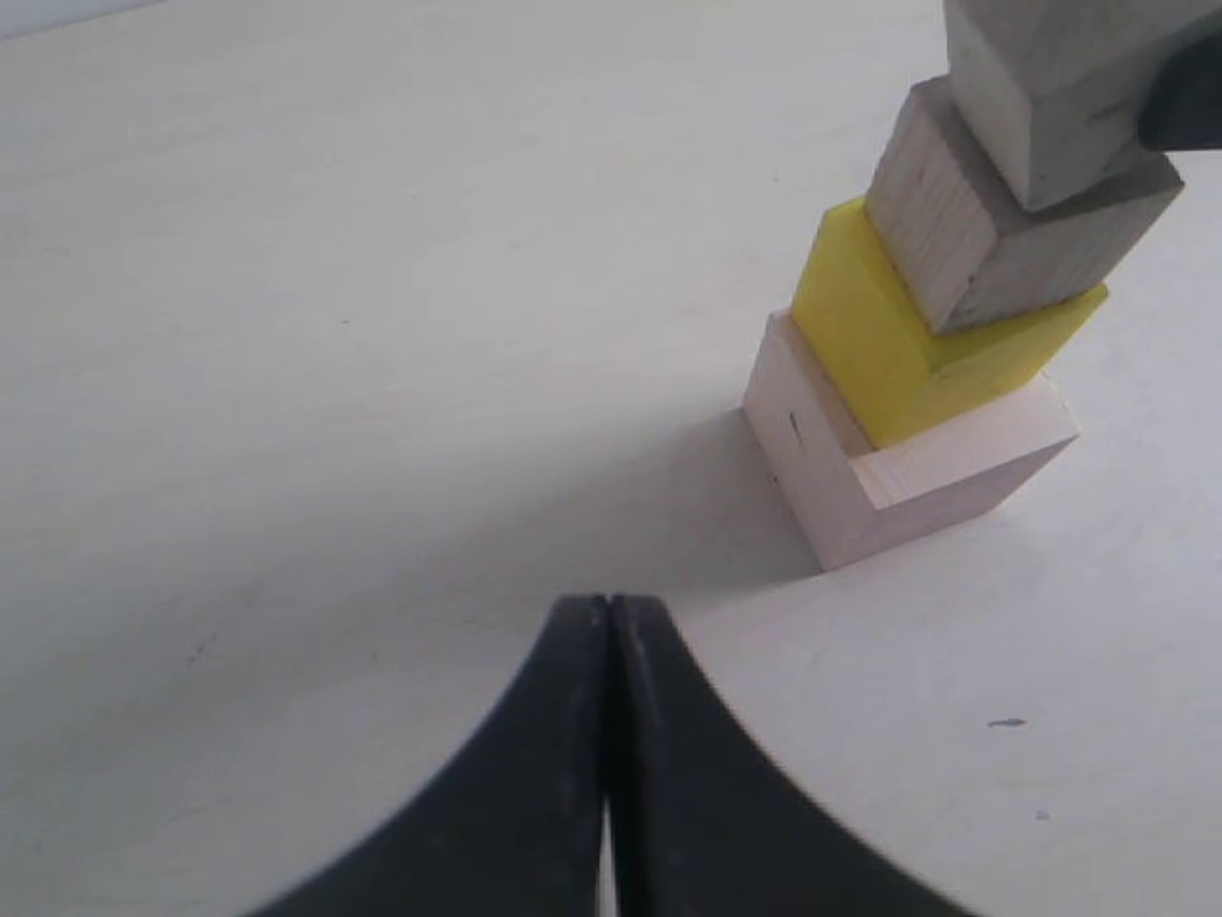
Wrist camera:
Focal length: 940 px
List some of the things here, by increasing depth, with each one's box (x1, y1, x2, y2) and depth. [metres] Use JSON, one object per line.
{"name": "gray block", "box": [945, 0, 1222, 210], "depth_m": 0.181}
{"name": "gray block", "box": [867, 76, 1184, 332], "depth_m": 0.238}
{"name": "yellow block", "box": [792, 201, 1107, 447], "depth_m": 0.281}
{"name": "pale pink block", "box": [745, 313, 1079, 569], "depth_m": 0.323}

